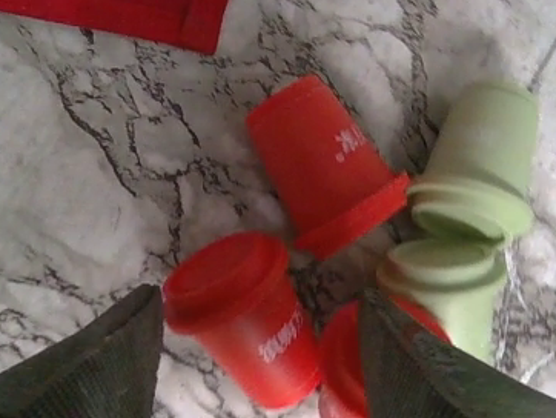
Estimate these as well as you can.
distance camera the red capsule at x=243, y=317 14.2 centimetres.
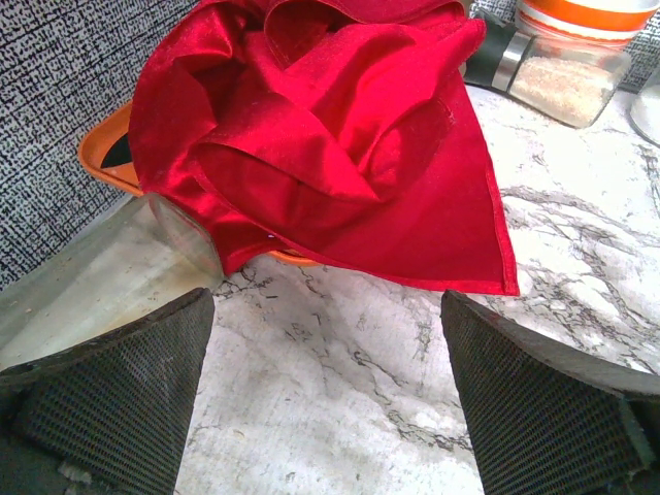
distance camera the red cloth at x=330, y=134 23.2 centimetres.
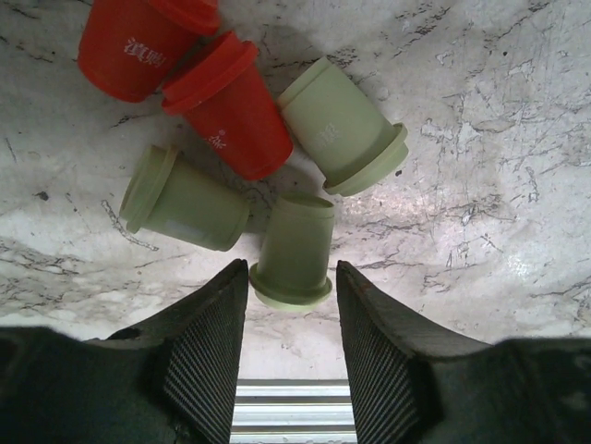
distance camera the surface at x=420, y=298 19.0 centimetres.
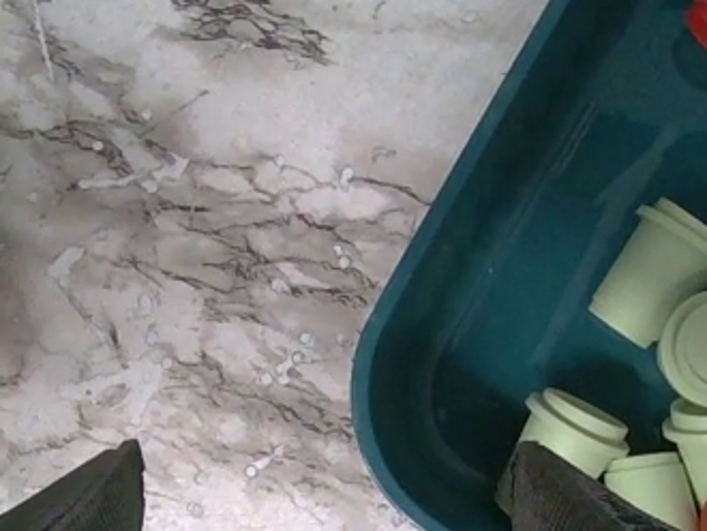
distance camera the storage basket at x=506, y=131 26.7 centimetres.
